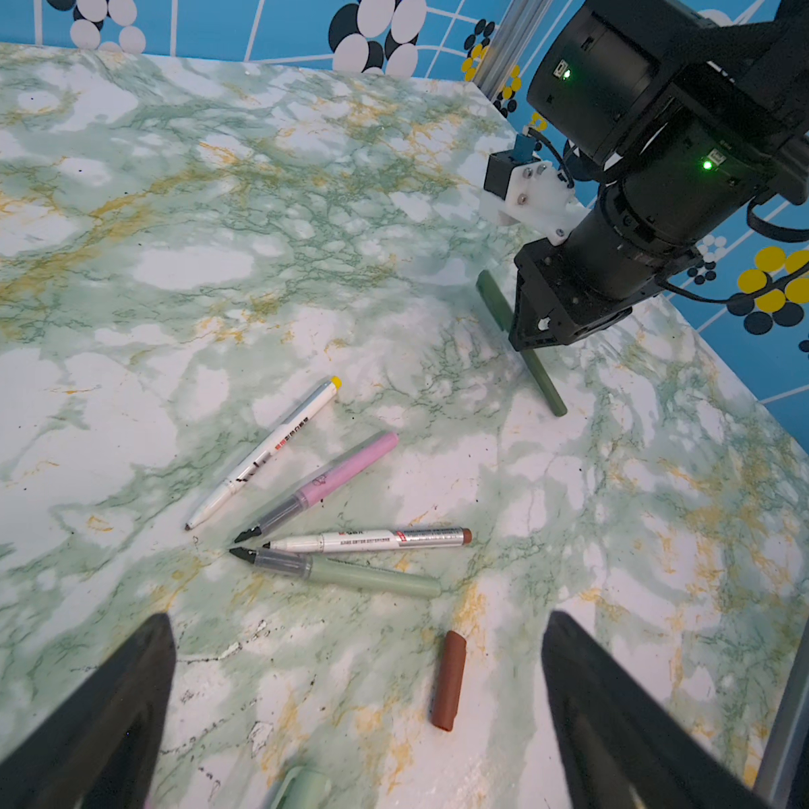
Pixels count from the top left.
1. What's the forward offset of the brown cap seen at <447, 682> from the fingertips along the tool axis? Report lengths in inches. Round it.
3 inches.
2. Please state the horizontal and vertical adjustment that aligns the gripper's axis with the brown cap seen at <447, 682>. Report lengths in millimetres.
Right: 52 millimetres; down: 153 millimetres.
